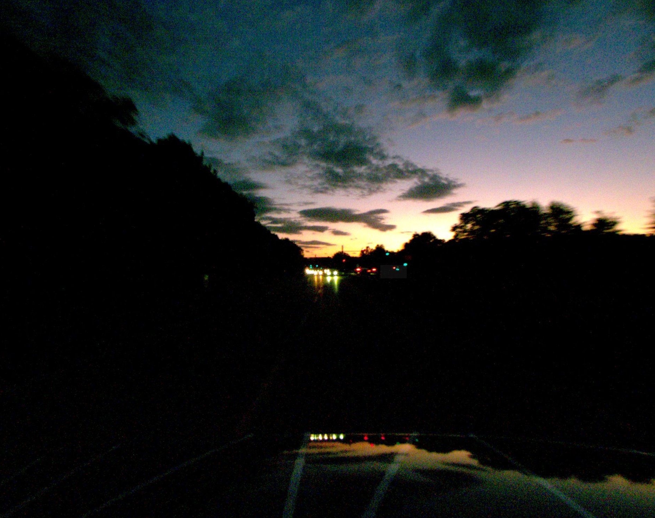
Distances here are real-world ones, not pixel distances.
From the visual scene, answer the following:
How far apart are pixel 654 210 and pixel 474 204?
93.2 ft

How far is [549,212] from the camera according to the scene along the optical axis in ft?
172

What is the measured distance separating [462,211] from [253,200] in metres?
40.1

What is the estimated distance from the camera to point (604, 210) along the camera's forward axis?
44.7 m

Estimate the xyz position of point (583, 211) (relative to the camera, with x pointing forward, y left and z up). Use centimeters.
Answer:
(4769, -3560, 622)

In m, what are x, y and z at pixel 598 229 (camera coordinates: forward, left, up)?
(44.80, -35.31, 3.61)

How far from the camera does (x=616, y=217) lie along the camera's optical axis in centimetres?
4437

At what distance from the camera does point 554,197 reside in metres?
51.6

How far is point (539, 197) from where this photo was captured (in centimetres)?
5590

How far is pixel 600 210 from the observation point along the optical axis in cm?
4529

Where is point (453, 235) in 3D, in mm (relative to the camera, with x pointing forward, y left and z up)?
(61577, -23030, 3982)

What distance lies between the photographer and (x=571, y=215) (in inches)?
1932

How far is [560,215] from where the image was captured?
49892 mm

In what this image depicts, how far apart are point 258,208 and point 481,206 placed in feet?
136

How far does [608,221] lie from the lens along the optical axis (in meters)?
45.2
